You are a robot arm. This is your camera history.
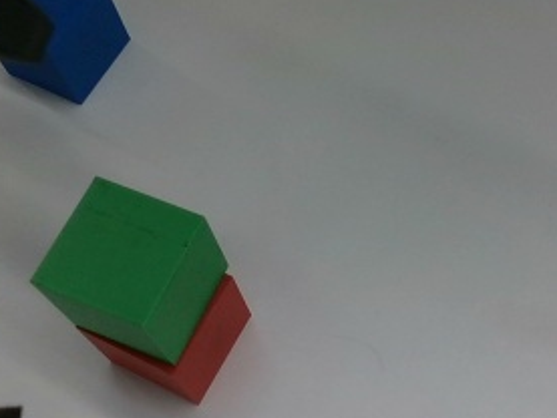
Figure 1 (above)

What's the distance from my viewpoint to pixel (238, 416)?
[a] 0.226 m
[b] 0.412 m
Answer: b
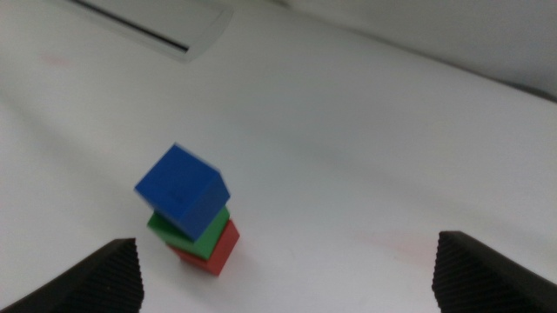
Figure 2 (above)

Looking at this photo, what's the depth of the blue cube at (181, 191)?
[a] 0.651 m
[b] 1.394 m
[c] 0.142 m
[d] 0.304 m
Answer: d
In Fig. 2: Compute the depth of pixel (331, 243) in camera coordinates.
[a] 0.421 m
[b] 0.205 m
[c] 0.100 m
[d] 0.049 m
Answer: a
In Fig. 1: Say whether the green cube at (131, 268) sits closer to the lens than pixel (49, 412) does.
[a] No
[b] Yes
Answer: b
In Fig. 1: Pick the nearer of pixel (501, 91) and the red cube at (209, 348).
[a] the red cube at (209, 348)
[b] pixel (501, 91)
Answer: a
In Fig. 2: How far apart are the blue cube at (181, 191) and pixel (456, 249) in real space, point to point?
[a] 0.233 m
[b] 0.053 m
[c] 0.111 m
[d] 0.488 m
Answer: a
